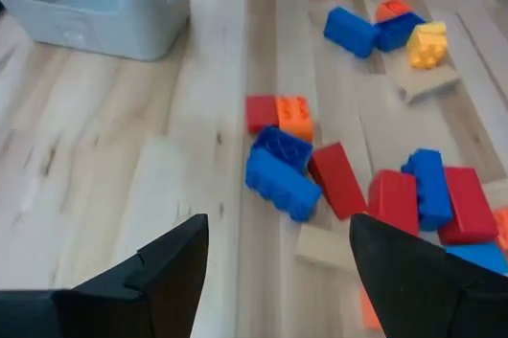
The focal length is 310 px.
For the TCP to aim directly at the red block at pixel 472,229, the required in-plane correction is sixteen centimetres right and six centimetres down.
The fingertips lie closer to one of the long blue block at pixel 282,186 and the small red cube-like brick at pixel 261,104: the long blue block.
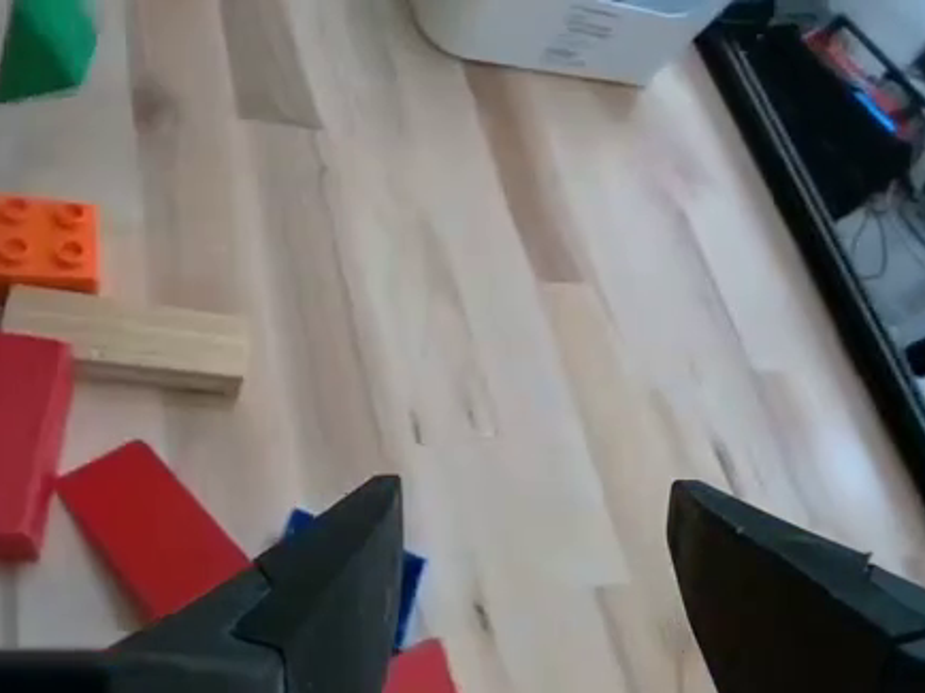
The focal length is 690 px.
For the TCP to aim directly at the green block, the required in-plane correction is thirteen centimetres left and eight centimetres up.
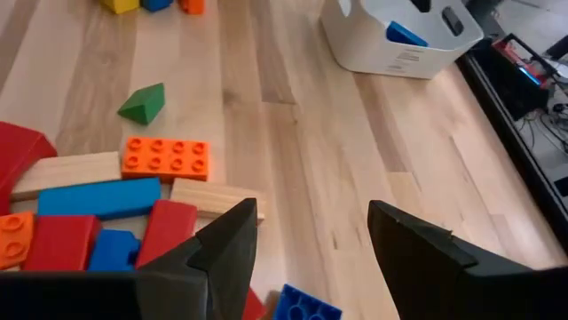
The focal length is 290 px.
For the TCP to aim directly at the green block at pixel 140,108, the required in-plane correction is fourteen centimetres left and one centimetre up.
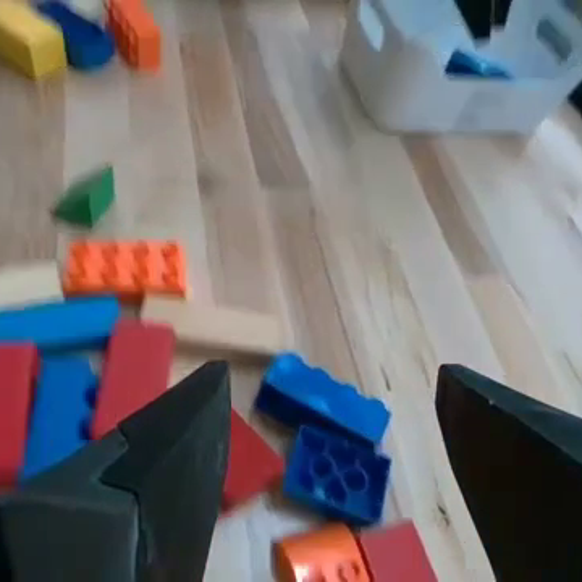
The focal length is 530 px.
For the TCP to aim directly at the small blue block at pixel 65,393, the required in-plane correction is eleven centimetres left and seven centimetres down.
